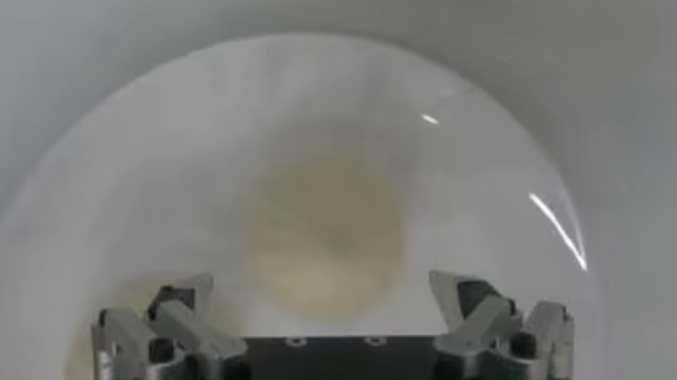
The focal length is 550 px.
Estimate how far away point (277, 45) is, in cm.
26.4
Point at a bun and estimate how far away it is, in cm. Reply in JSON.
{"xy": [324, 234], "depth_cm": 28.1}
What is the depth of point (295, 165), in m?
0.276
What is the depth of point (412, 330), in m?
0.291
